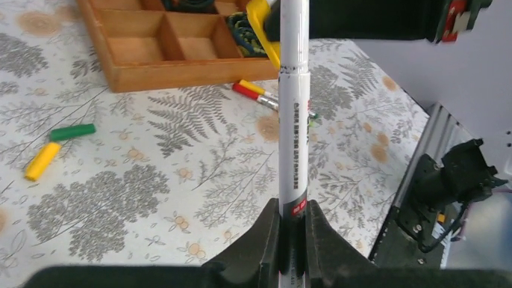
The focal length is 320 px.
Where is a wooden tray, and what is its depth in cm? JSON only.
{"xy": [163, 50], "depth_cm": 45.4}
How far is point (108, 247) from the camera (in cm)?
31.8
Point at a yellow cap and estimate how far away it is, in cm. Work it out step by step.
Pixel: (39, 164)
Edges: (28, 179), (55, 142)
Span in pixels = √((55 − 28)² + (179 − 142)²) = 46 px
Actual span ≈ 4.3 cm
Depth = focal length × actual span ÷ span in pixels = 320 × 4.3 ÷ 46 = 29.9 cm
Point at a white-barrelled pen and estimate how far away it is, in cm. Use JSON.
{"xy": [293, 80], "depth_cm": 9.5}
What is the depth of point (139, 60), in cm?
43.1
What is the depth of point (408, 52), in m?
0.765
